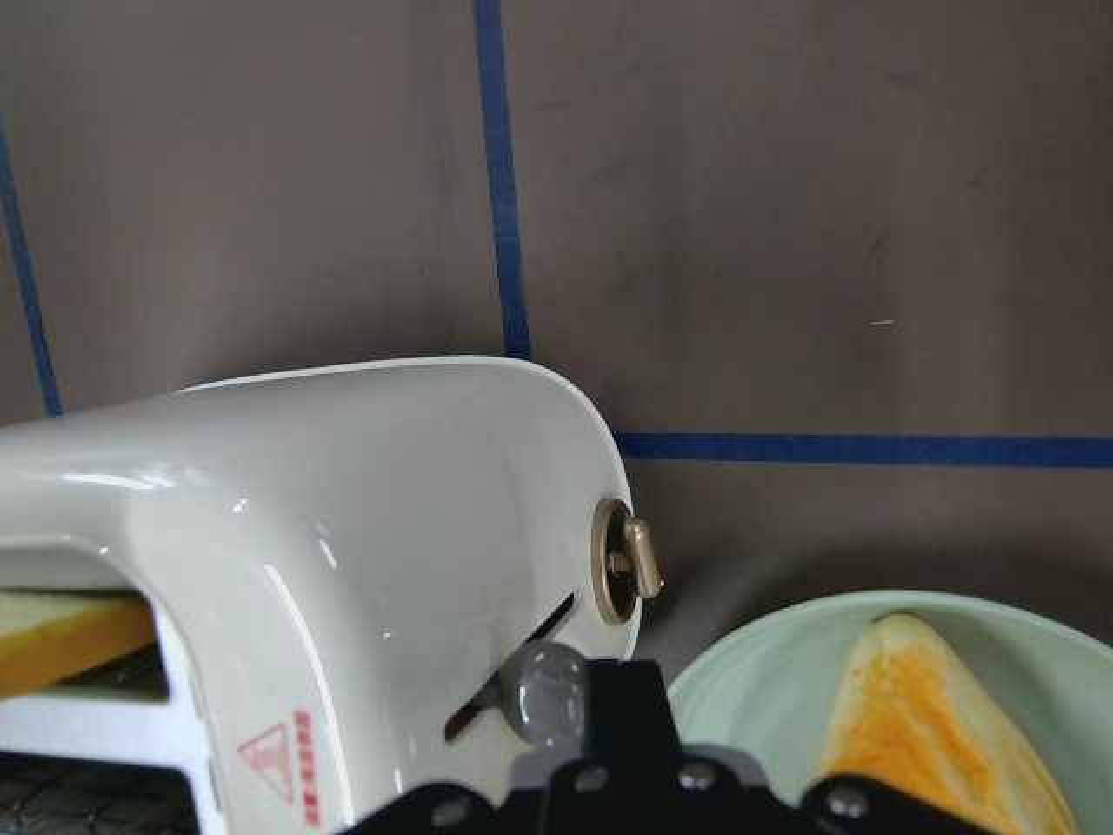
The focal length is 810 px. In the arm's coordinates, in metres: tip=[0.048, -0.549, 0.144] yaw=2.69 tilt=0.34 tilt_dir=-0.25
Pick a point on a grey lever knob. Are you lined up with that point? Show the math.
Grey lever knob: at (541, 694)
Where the gripper would land: (719, 511)
Error right in the image ≈ -0.016 m
Error up in the image ≈ 0.001 m
Image right, in the arm's axes = (cos(yaw), sin(yaw)) = (cos(2.69), sin(2.69)) = (-0.900, 0.436)
Image up, in the arm's axes = (-sin(yaw), cos(yaw)) = (-0.436, -0.900)
Move = error right · image right + error up · image up = -0.016 · (-0.900, 0.436) + 0.001 · (-0.436, -0.900) = (0.014, -0.008) m
New position = tip + move = (0.048, -0.549) + (0.014, -0.008) = (0.062, -0.557) m
Length of the move = √(0.014² + (-0.008)²) = 0.016 m
Lined up (within 0.02 m)? 0.016 < 0.02, so yes
